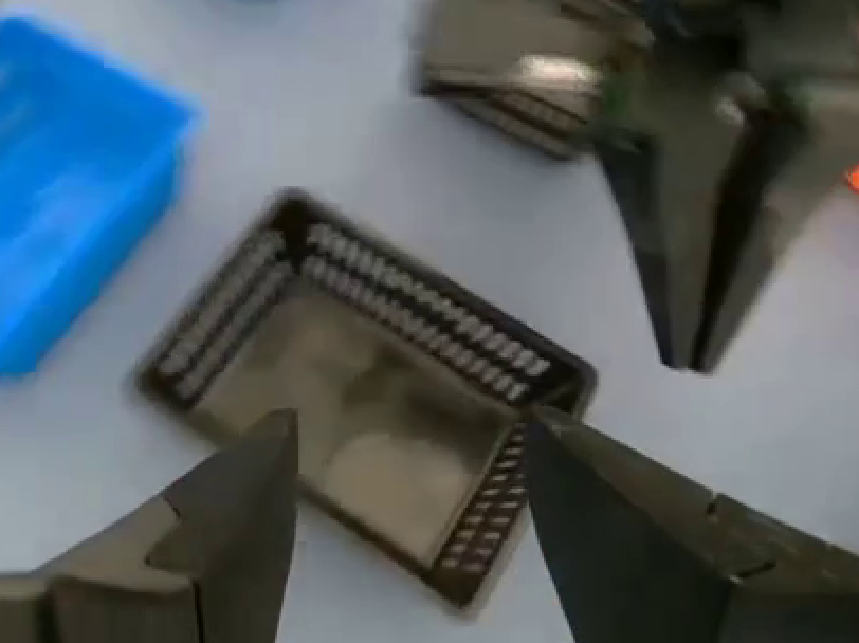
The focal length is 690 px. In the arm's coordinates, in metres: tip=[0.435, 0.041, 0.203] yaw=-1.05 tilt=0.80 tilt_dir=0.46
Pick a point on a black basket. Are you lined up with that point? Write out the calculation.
Black basket: at (447, 366)
Spot straight below the gripper: (340, 561)
Error right in the picture ≈ 0.049 m
Error up in the picture ≈ 0.086 m
Picture right, in the arm's axes = (cos(yaw), sin(yaw)) = (cos(-1.05), sin(-1.05)) = (0.498, -0.867)
Picture up, in the arm's axes = (-sin(yaw), cos(yaw)) = (0.867, 0.498)
Move = error right × picture right + error up × picture up = 0.049 × (0.498, -0.867) + 0.086 × (0.867, 0.498) = (0.099, 0.000) m
New position = tip + move = (0.435, 0.041) + (0.099, 0.000) = (0.534, 0.041) m
Distance to move = √(0.099² + 0.000²) = 0.099 m
Lined up (within 0.02 m)? 0.099 ≥ 0.02, so no
